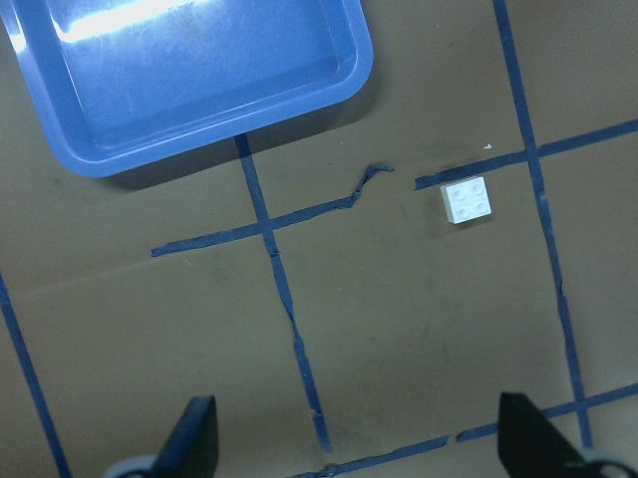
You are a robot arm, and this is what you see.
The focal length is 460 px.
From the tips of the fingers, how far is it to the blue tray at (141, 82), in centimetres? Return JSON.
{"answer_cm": 33.7}
